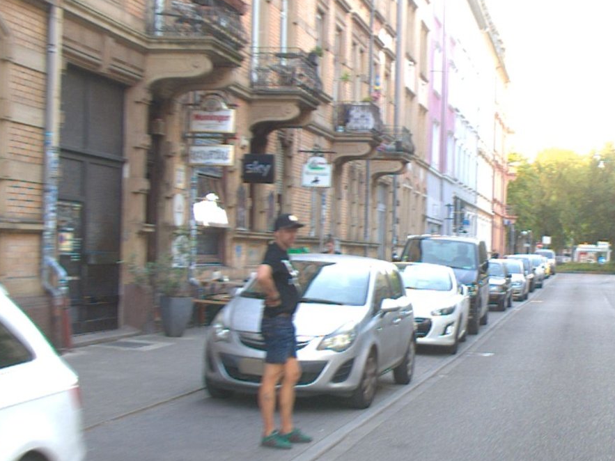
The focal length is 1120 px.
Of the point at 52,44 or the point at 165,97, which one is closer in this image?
the point at 52,44

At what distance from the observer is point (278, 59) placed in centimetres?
2370

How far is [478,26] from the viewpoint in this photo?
2758 inches

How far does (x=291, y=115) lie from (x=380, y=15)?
1446 cm

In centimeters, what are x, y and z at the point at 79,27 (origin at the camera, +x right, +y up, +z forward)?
(-307, 263, 1591)

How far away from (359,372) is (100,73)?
7454 mm

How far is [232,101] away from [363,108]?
954cm

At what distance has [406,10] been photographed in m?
42.0

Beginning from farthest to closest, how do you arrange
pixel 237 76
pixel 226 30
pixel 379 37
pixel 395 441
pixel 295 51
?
pixel 379 37 → pixel 295 51 → pixel 226 30 → pixel 237 76 → pixel 395 441

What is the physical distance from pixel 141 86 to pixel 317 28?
11.7m

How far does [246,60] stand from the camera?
23241mm

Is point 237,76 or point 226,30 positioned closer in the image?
point 237,76

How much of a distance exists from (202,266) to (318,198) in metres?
9.43

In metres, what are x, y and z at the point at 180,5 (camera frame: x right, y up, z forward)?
(-2.11, 3.61, 19.45)

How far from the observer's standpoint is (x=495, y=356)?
1844 centimetres

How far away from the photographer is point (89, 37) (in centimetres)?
1608

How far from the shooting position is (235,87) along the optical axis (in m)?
19.4

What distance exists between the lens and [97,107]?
17.1 metres

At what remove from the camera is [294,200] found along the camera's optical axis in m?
27.2

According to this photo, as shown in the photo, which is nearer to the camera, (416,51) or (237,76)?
(237,76)

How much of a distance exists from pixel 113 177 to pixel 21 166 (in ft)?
10.3

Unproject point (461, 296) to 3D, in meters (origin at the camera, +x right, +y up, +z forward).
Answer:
(2.61, -1.06, 19.00)

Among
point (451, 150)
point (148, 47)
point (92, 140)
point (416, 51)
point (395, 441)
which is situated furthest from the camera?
point (451, 150)
